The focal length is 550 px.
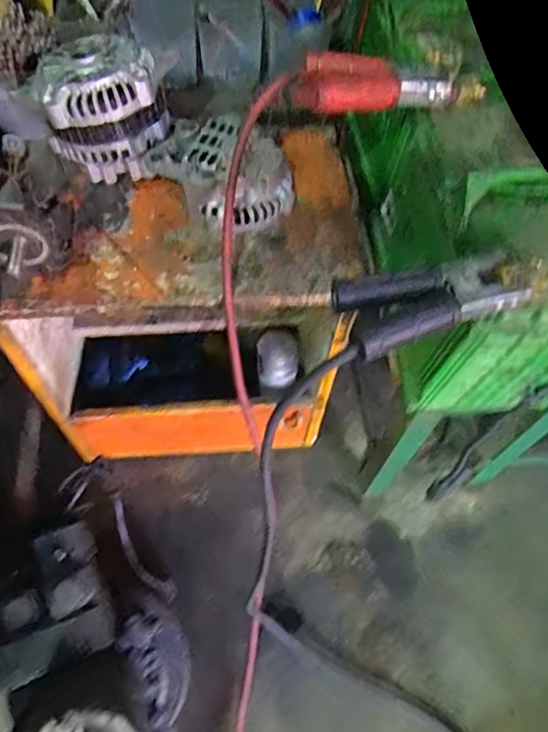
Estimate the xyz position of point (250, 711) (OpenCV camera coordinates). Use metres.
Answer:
(-0.036, 0.512, 0.811)

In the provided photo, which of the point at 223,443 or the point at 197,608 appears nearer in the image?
the point at 197,608

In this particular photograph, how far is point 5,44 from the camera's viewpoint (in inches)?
22.73

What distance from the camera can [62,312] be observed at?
588mm

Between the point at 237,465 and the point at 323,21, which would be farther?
the point at 237,465

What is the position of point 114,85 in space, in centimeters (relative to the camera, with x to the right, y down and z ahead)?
(-16.5, -29.0, 56.4)

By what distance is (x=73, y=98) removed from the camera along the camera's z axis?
1.834ft

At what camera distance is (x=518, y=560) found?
3.219ft

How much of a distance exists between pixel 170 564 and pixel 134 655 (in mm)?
295

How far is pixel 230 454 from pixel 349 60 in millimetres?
671

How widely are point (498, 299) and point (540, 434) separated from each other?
44.7 cm

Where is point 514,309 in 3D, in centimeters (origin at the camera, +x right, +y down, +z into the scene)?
(20.3, -4.8, 46.2)

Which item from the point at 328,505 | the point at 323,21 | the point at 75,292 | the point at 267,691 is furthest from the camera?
the point at 328,505

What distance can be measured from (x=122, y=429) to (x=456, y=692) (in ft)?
2.16

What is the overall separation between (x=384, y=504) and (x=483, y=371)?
48.5 centimetres

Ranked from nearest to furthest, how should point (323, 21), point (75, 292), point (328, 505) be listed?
point (75, 292)
point (323, 21)
point (328, 505)

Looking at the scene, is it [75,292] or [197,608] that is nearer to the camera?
[75,292]

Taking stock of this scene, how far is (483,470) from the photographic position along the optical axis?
3.109 feet

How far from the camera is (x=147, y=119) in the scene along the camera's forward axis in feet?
1.97

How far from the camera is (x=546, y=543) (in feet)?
3.28

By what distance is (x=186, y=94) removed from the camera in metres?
0.78

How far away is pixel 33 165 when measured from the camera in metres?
0.69

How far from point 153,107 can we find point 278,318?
408 millimetres
